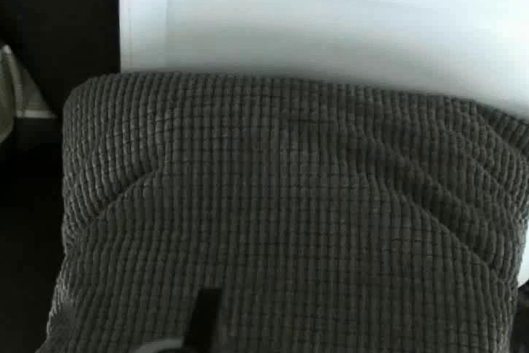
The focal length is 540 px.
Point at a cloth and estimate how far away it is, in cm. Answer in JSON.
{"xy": [323, 198], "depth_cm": 52.3}
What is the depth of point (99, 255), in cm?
52.8
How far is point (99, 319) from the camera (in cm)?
49.8
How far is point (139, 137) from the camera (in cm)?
54.7
